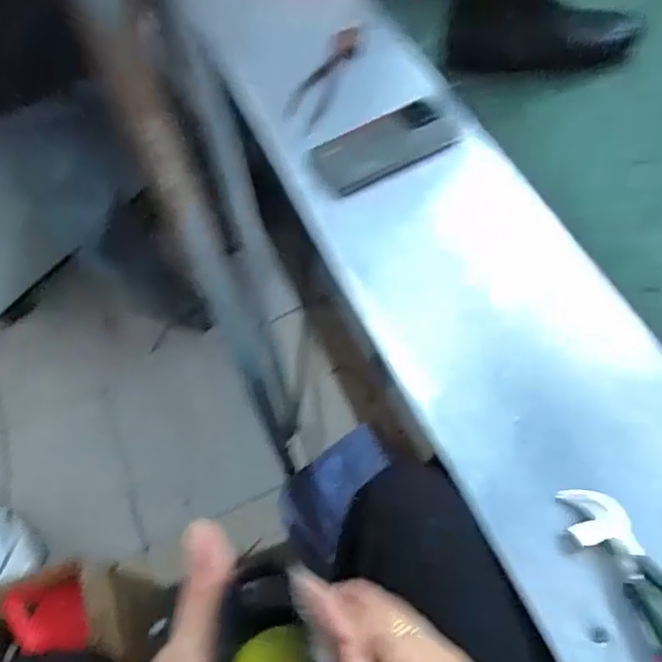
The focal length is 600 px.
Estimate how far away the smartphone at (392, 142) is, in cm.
70.5
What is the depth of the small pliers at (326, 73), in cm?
76.0
